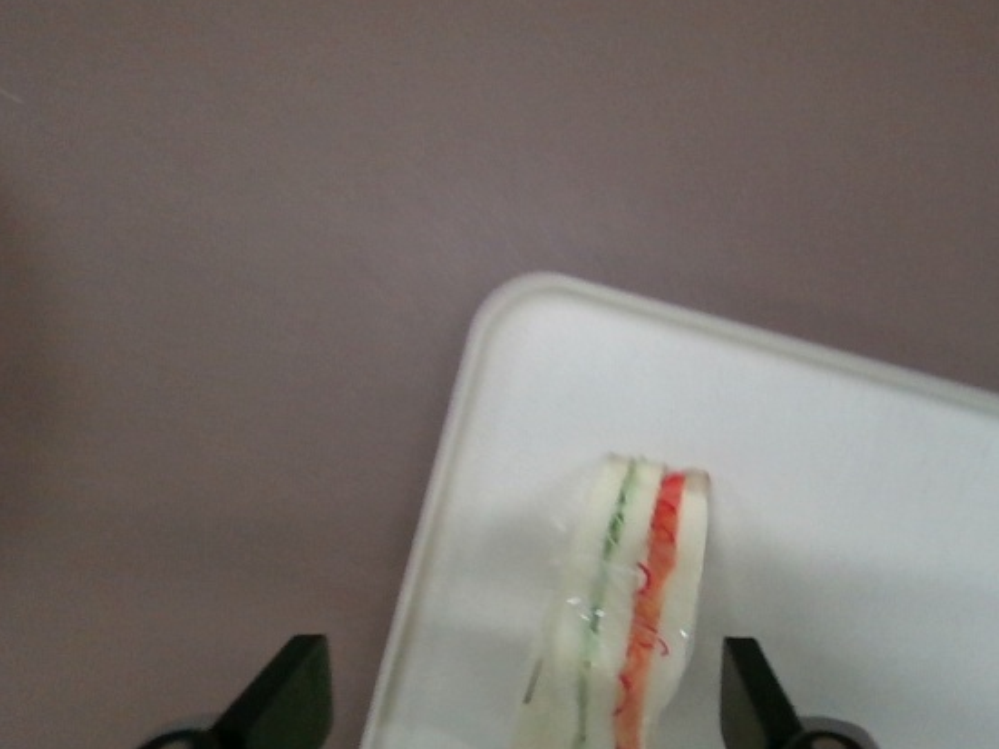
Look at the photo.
Could you tell me how far to the left or right the tray at (x=905, y=506) is from the fingers?
A) 16 cm to the left
B) 16 cm to the right
=> B
Lining up with the sandwich at (x=615, y=661) — what's the left/right and up/down move for the gripper?
A) 2 cm to the right, 5 cm down
B) 2 cm to the right, 5 cm up
C) 2 cm to the left, 5 cm down
D) 2 cm to the left, 5 cm up
=> A
Does the TCP fall short of the sandwich at (x=615, y=661) after 5.3 cm along its heading?
A) Yes
B) No
=> A
How far forward must the end effector still travel before its fingertips draw even with the tray at (x=905, y=506)?
A) 15 cm
B) 64 cm
C) 31 cm
D) 7 cm
=> A
